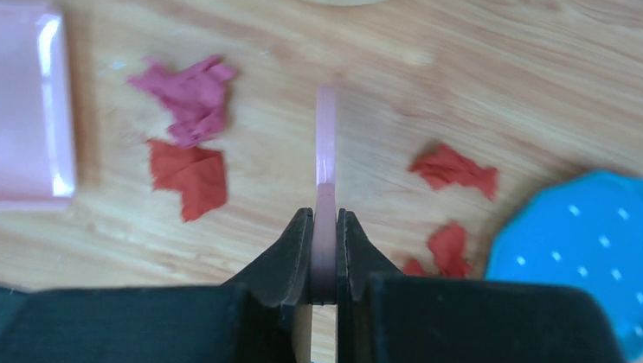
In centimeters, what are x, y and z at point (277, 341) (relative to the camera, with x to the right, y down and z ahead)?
(-0.7, 2.6, 6.1)

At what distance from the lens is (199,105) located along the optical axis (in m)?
0.292

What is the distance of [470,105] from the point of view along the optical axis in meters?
0.308

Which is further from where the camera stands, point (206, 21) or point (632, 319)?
point (632, 319)

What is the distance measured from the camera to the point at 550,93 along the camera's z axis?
309 millimetres

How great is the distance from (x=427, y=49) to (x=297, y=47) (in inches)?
4.14

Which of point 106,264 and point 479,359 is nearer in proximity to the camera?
point 479,359

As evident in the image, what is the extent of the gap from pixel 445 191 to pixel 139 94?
10.47 inches

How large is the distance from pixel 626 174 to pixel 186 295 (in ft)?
1.351

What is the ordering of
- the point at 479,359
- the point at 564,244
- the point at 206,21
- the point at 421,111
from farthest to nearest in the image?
1. the point at 564,244
2. the point at 421,111
3. the point at 206,21
4. the point at 479,359

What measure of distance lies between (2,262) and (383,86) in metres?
0.356

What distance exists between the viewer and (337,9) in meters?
0.287

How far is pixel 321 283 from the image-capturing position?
0.105 m

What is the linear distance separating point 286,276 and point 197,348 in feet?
0.163

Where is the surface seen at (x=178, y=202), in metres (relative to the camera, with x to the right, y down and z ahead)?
(-0.121, 0.018, 0.314)

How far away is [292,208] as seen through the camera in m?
0.321

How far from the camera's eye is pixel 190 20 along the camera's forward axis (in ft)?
0.928

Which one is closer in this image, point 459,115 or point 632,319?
point 459,115

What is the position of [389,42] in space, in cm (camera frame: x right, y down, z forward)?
(5.5, -11.1, 29.4)

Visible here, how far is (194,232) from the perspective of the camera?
32.1 centimetres

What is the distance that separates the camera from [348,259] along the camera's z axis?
94 millimetres

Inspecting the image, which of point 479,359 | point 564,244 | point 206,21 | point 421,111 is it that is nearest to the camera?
point 479,359

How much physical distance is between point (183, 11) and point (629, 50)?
0.365 m
